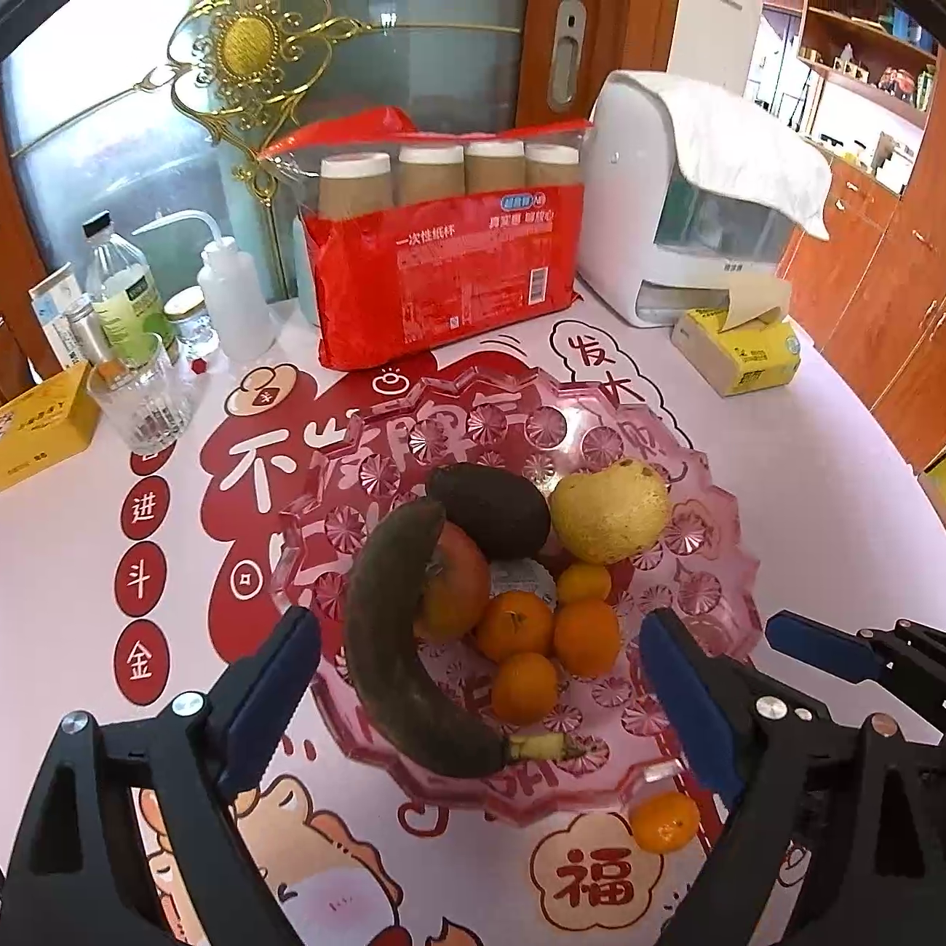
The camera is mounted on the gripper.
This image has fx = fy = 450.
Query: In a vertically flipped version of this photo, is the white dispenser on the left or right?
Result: right
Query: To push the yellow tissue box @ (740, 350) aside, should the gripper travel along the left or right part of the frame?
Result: right
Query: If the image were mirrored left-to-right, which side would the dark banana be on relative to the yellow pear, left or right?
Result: right
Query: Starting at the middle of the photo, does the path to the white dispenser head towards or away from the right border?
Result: towards
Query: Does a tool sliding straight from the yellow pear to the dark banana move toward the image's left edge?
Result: yes
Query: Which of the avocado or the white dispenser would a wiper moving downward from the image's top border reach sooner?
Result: the white dispenser
